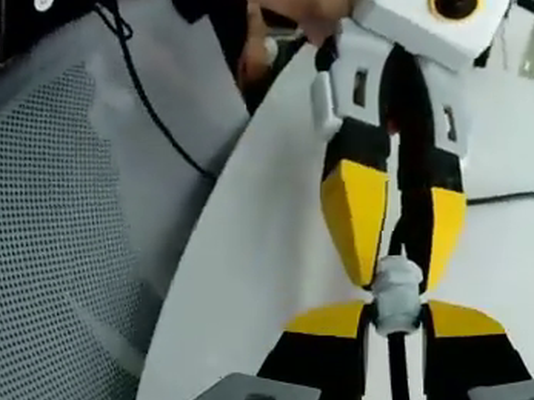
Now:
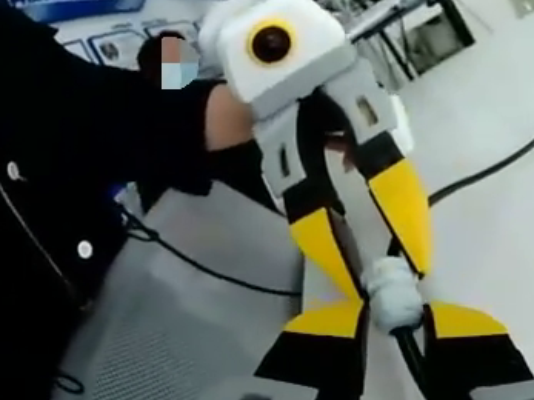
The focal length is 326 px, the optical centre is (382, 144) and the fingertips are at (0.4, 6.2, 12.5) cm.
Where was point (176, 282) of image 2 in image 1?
[102, 88]
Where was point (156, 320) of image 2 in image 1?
[57, 120]
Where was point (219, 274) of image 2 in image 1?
[153, 110]
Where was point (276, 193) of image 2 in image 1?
[337, 109]
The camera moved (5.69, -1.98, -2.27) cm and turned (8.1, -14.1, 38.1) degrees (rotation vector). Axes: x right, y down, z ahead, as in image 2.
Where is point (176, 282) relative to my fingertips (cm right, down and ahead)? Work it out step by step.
In image 1: (102, 88)
Lens distortion: too large to triangulate
Depth ~ 23.6 cm
Right of the camera ~ -18.9 cm
Down from the camera ~ 12.7 cm
From the fingertips = (right, down, depth) - fingertips = (-18.9, 12.7, 23.6) - (0.4, 6.2, 12.5) = (-19.3, 6.5, 11.1) cm
Would the fingertips close on that exact spot? no
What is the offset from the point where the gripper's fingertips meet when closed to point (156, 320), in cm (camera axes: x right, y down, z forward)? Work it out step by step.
In image 1: (57, 120)
Lens distortion: noticeable, but triangulation still works here
With the camera's turn undone = (57, 120) rotated by (-8.1, 14.1, -38.1) degrees = (232, 318)
Shift in x = 232 - 156 = 76 px
Pixels from centre = 232 - 382 = -150 px
Depth = (focal length * move right - pixels from centre * move ahead) / shift = (326 * 5.69 - (-150) * (-2.27)) / 76 = (1854.94 - 340.5) / 76 = 1514.44 / 76 = 19.9 cm
Right of the camera ~ -19.4 cm
Down from the camera ~ 15.2 cm
From the fingertips = (right, down, depth) - fingertips = (-19.4, 15.2, 19.9) - (0.4, 6.2, 12.5) = (-19.8, 9.0, 7.4) cm
Would the fingertips close on that exact spot? no
